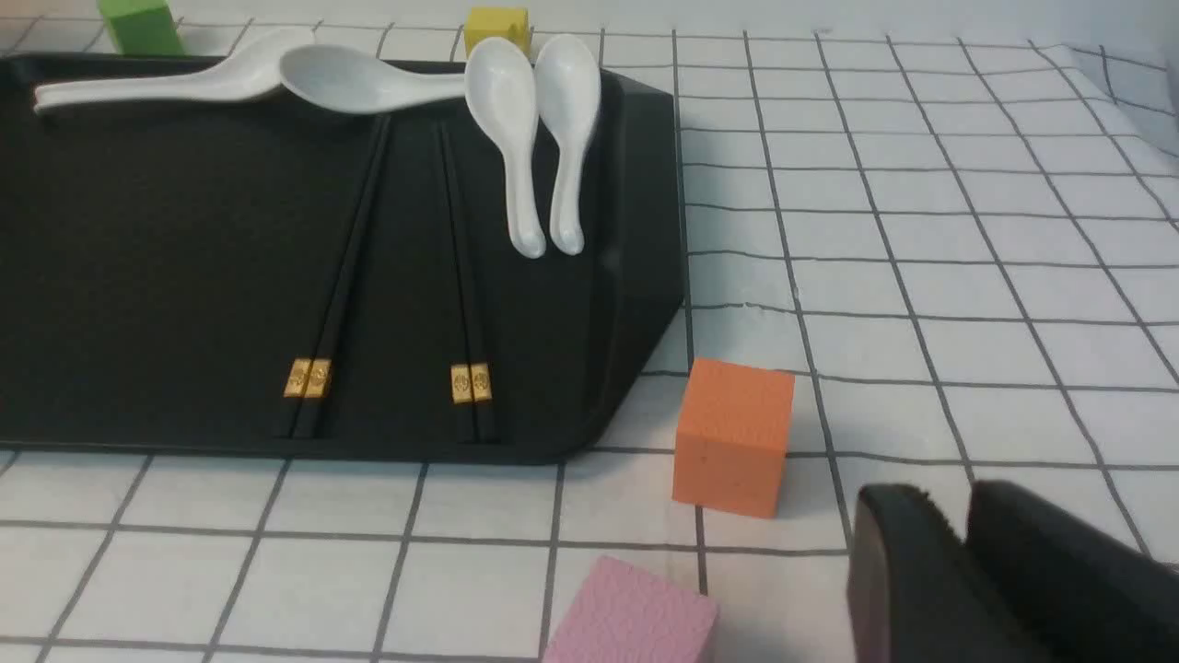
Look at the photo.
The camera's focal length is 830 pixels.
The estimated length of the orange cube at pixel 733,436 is 5 cm.
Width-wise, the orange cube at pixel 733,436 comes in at 3 cm.
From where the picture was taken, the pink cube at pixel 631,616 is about 21 cm away.
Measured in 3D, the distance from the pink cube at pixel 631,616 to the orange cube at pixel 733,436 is 6 cm.
